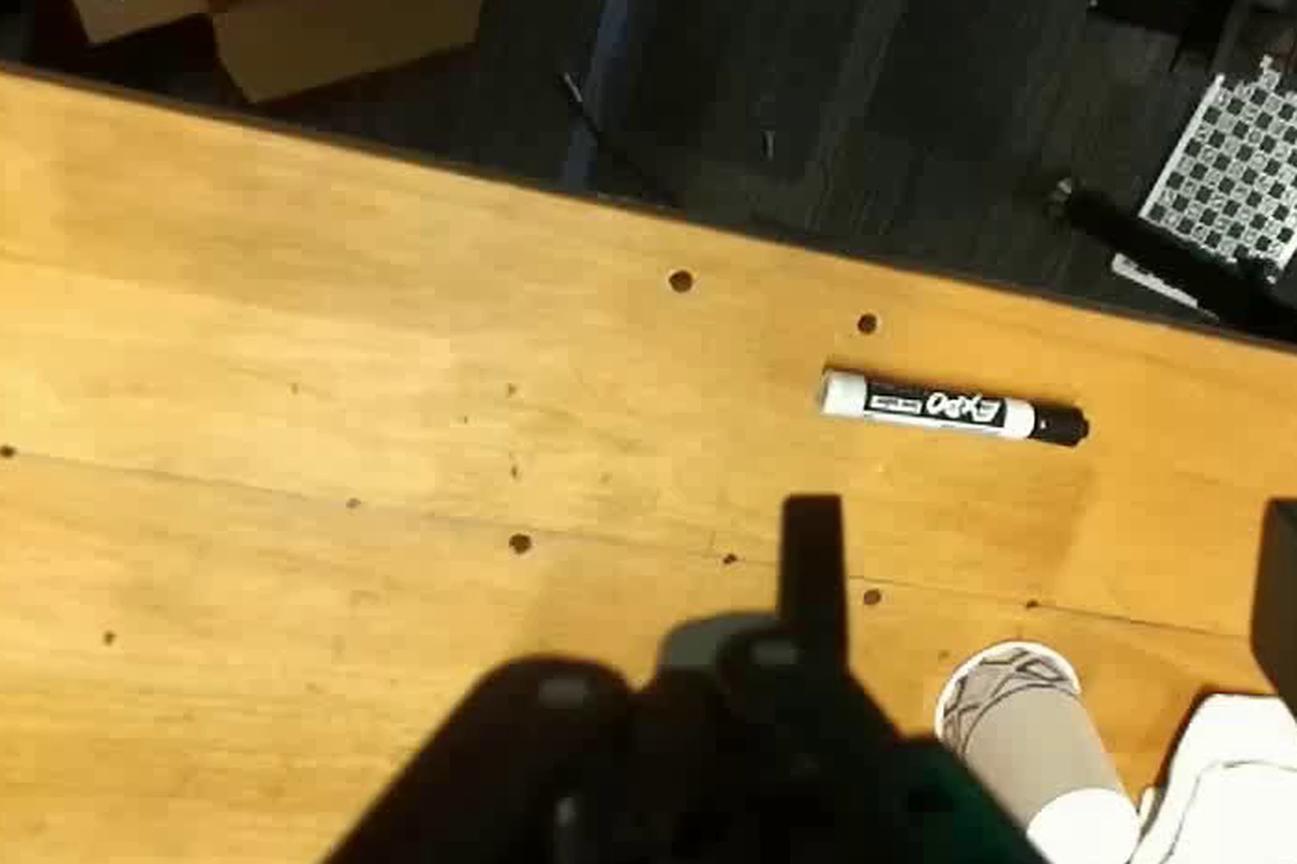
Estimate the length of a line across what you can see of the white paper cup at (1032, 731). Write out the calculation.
Physical size ≈ 11.1 cm
Edge pixels: (967, 658), (1133, 846)
Size in pixels = √((1133 − 967)² + (846 − 658)²) = 251 px
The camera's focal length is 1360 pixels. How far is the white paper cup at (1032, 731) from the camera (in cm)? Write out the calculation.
Depth = focal length × physical size / size in pixels = 1360 × 11.1 / 251 = 60.1 cm
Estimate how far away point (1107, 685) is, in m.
0.660
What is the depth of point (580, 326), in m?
0.544
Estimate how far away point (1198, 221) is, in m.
1.490
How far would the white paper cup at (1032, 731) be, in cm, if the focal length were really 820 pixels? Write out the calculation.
Depth = focal length × physical size / size in pixels = 820 × 11.1 / 251 = 36.3 cm
